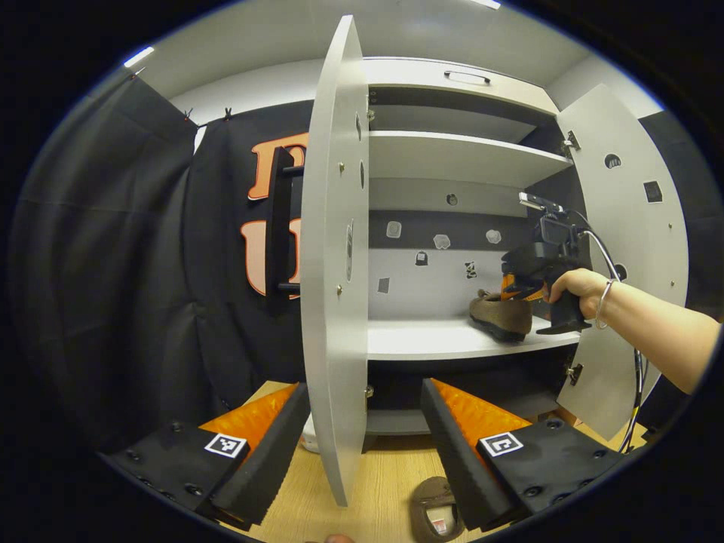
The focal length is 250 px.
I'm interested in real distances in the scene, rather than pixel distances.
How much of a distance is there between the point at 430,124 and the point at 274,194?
697 millimetres

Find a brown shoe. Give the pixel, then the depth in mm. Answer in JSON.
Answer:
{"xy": [498, 311], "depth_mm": 435}

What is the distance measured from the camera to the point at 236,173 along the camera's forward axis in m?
0.863

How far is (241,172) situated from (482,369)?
123.8 cm

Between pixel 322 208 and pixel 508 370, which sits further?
pixel 508 370

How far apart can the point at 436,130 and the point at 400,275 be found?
1.853 ft

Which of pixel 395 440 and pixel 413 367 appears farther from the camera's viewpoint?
pixel 413 367

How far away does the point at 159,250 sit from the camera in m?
0.654

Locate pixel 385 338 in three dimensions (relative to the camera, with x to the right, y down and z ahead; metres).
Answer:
(0.048, 0.158, 0.482)

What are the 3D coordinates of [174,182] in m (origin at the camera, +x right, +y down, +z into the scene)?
(-0.778, -0.420, 0.709)

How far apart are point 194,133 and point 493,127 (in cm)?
132.9

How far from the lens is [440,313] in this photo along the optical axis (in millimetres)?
674

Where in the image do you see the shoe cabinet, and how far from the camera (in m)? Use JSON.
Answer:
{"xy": [457, 158], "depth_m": 0.517}

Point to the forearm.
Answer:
[661, 331]

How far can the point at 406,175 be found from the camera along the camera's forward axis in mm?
663

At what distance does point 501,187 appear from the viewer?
0.631 meters

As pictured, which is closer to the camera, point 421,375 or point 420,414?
point 420,414

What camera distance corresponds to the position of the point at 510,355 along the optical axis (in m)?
0.621

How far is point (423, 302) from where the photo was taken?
677mm

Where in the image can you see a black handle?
(280, 225)

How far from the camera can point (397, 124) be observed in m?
0.633
